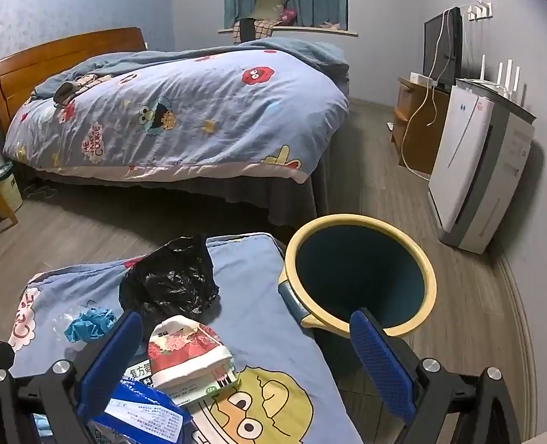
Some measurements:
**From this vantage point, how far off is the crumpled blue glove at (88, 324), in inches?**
10.0

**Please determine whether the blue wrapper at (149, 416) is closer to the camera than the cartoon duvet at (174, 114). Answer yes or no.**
Yes

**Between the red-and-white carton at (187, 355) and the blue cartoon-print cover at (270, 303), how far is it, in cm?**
14.7

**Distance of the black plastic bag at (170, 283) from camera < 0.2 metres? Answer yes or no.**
No

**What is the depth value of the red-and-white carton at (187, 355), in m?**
0.252

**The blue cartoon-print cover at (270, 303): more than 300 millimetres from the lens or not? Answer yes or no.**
Yes

